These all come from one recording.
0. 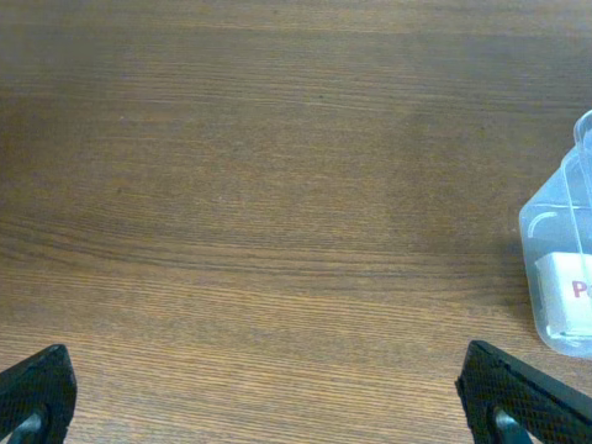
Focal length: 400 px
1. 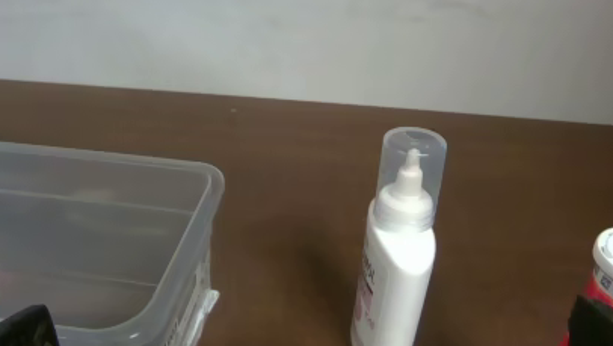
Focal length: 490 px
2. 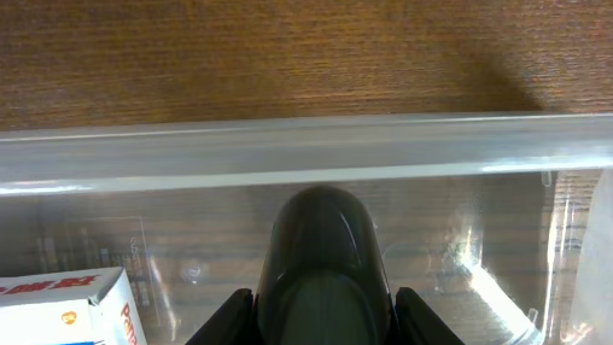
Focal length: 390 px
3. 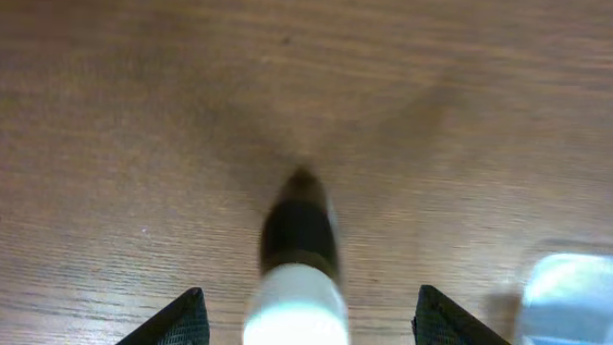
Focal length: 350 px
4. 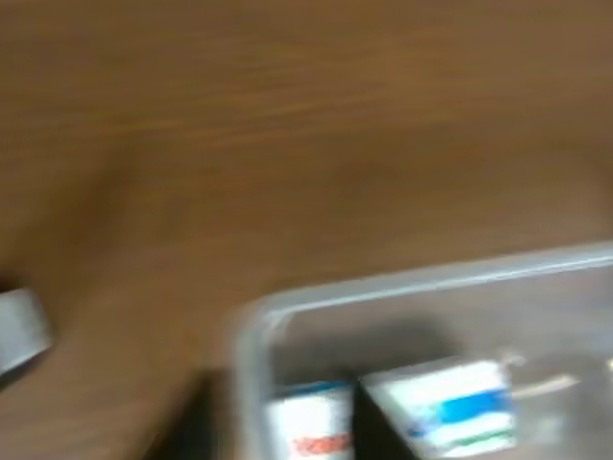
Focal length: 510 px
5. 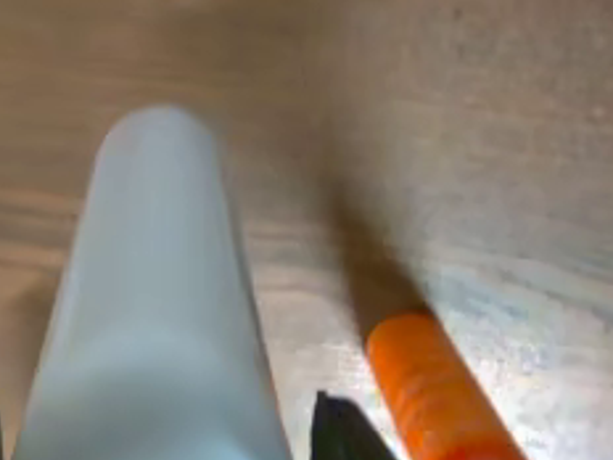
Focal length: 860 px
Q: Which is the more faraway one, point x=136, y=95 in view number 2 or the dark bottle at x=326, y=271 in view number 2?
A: point x=136, y=95 in view number 2
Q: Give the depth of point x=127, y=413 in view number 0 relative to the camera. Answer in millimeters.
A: 256 millimeters
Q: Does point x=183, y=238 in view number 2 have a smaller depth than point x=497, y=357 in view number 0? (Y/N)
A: N
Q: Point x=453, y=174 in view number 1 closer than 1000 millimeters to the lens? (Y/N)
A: Y
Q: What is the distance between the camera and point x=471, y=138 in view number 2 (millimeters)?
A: 146 millimeters
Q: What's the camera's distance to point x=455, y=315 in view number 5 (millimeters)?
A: 307 millimeters
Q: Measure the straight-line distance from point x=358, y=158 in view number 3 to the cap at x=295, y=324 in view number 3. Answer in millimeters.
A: 121 millimeters
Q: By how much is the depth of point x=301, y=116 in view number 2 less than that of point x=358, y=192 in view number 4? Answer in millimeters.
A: 161 millimeters
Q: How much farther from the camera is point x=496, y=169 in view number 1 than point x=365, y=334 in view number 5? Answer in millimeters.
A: 200 millimeters
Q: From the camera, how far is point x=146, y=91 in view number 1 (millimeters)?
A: 629 millimeters
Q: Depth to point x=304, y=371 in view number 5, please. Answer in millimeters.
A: 307 millimeters
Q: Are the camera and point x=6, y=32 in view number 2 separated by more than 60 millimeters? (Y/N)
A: Y
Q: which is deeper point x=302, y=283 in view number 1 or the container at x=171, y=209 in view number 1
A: point x=302, y=283 in view number 1
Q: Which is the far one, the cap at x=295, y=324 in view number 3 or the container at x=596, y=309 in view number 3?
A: the container
